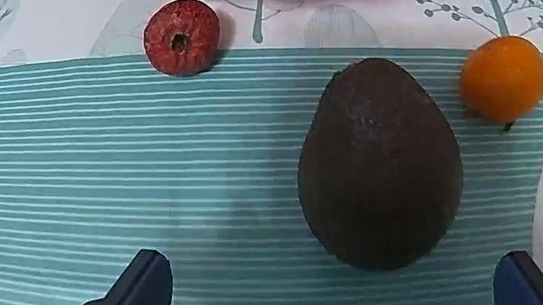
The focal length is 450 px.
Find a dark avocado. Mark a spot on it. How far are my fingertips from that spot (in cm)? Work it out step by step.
Where the fingertips would meet: pixel (326, 253), depth: about 13.1 cm
Dark avocado: pixel (380, 166), depth: about 13.2 cm
Forward = object depth - fingertip depth = 13.2 - 13.1 = 0.1 cm
Right of the fingertips: about 1.6 cm
Down from the fingertips: about -2.6 cm
Distance = sqrt(forward^2 + right^2 + down^2) = sqrt(0.1^2 + 1.6^2 + (-2.6)^2) = 3.1 cm
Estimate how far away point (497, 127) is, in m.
0.198
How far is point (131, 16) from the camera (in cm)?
21.0
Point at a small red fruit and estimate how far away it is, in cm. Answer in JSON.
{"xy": [183, 33], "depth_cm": 17.7}
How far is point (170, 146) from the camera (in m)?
0.186
